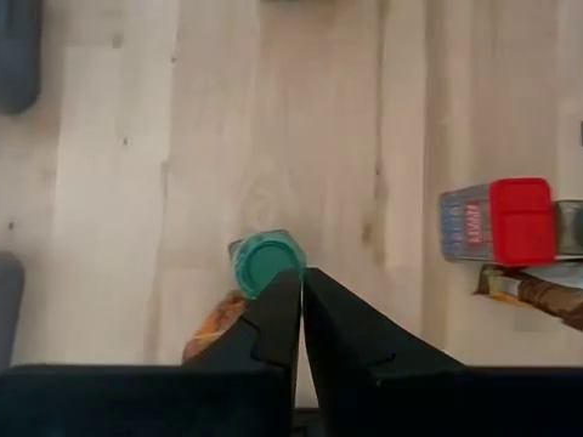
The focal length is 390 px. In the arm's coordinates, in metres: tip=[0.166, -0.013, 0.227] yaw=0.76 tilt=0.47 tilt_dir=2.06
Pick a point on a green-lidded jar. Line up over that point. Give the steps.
Green-lidded jar: pixel (266, 254)
Where the gripper would land: (251, 275)
Error right in the picture: about 0.009 m
Error up in the picture: about 0.012 m
Picture right, in the arm's axes = (cos(yaw), sin(yaw)) = (cos(0.76), sin(0.76)) = (0.725, 0.689)
Picture up, in the arm's axes = (-sin(yaw), cos(yaw)) = (-0.689, 0.725)
Move = error right * picture right + error up * picture up = 0.009 * (0.725, 0.689) + 0.012 * (-0.689, 0.725) = (-0.002, 0.015) m
Target = tip + move = (0.166, -0.013) + (-0.002, 0.015) = (0.164, 0.002) m
Distance to move = sqrt((-0.002)^2 + 0.015^2) = 0.015 m
Lined up already (within 0.02 m)? 0.015 < 0.02, so yes
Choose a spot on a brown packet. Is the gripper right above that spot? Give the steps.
Brown packet: pixel (577, 289)
Where the gripper would land: (251, 275)
Error right in the picture: about 0.230 m
Error up in the picture: about -0.013 m
Picture right, in the arm's axes = (cos(yaw), sin(yaw)) = (cos(0.76), sin(0.76)) = (0.725, 0.689)
Picture up, in the arm's axes = (-sin(yaw), cos(yaw)) = (-0.689, 0.725)
Move = error right * picture right + error up * picture up = 0.230 * (0.725, 0.689) + (-0.013) * (-0.689, 0.725) = (0.176, 0.149) m
Target = tip + move = (0.166, -0.013) + (0.176, 0.149) = (0.342, 0.136) m
Distance to move = sqrt(0.176^2 + 0.149^2) = 0.231 m
Lined up (within 0.02 m)? 0.231 >= 0.02, so no
